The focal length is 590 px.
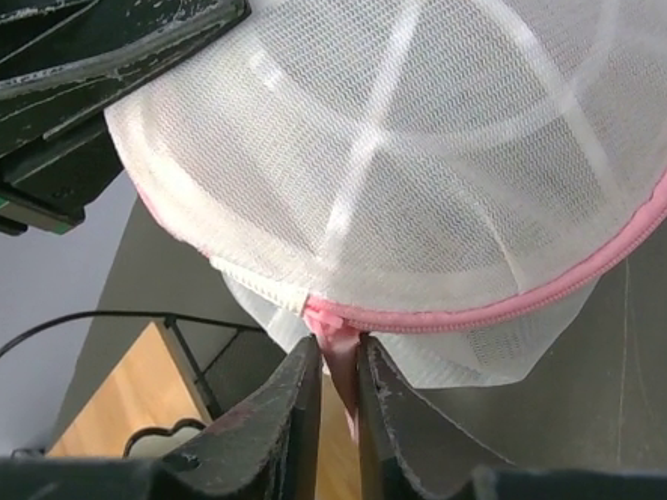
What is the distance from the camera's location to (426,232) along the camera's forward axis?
0.132 m

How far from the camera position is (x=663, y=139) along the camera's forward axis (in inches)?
5.52

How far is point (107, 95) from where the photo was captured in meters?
0.137

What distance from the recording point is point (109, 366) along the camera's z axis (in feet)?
2.170

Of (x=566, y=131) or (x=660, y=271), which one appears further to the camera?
(x=660, y=271)

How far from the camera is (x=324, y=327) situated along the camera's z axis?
136mm

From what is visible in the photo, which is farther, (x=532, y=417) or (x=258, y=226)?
(x=532, y=417)

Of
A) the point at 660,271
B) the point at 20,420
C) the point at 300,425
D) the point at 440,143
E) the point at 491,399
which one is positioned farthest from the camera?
the point at 20,420

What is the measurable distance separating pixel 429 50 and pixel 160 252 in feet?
1.854

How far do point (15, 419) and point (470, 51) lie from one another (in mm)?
774

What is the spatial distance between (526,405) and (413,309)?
286 millimetres

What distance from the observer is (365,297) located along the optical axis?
133 millimetres

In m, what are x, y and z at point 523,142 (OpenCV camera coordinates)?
(0.043, -0.024, 0.132)

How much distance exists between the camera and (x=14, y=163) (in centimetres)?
15.1

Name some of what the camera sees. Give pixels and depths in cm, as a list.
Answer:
- bag (429, 98): 12.9 cm

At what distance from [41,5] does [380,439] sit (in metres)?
0.132

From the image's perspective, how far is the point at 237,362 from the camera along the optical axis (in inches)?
20.38

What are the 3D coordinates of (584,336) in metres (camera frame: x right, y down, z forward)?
(0.161, 0.056, 0.370)
